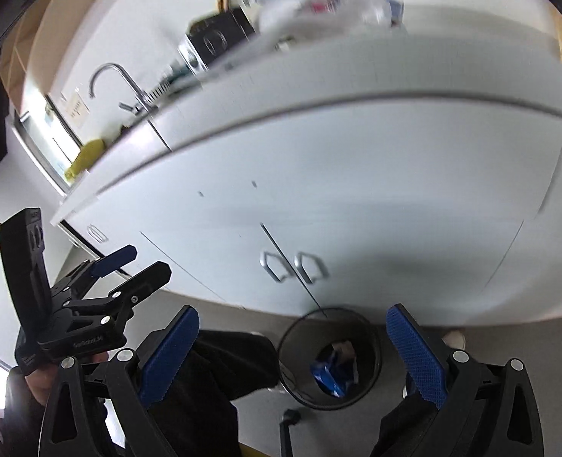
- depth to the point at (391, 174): 8.1 inches
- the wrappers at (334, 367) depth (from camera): 24.1 inches
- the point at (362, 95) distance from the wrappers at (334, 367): 27.9 inches
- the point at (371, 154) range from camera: 7.6 inches
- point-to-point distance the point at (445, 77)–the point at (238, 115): 7.0 inches
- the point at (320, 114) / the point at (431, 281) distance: 14.4 inches
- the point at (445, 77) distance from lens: 4.3 inches
